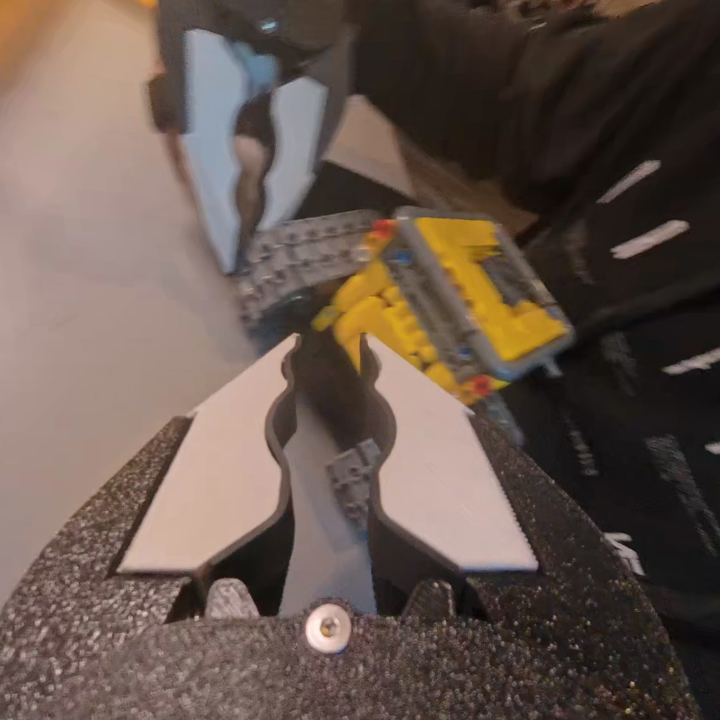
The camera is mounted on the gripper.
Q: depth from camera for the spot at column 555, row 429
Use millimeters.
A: 317
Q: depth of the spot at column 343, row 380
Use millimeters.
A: 260
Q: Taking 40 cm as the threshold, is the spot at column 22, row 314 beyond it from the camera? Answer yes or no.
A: no
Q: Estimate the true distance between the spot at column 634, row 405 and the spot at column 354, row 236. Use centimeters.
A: 22.3
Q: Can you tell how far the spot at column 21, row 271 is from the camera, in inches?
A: 6.8
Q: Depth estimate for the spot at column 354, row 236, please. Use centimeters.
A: 21.7
